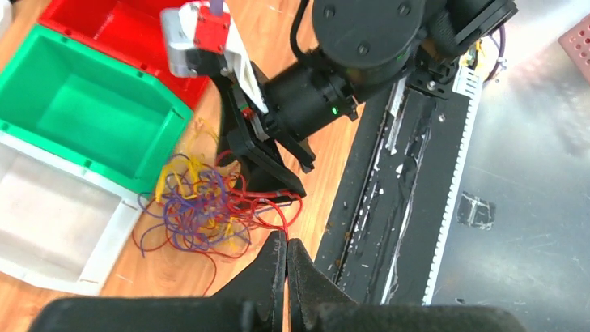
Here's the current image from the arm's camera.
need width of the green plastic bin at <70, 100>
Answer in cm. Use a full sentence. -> The green plastic bin at <70, 100> is roughly 12.2 cm across.
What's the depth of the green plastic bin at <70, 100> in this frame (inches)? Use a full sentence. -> The green plastic bin at <70, 100> has a depth from the camera of 17.3 in.
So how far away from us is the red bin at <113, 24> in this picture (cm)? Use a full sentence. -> The distance from the camera to the red bin at <113, 24> is 46.5 cm.
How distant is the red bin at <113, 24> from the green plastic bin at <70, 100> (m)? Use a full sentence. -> The segment joining the green plastic bin at <70, 100> and the red bin at <113, 24> has a length of 0.120 m.
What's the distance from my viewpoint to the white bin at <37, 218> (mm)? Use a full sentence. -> The estimated depth of the white bin at <37, 218> from the camera is 410 mm.
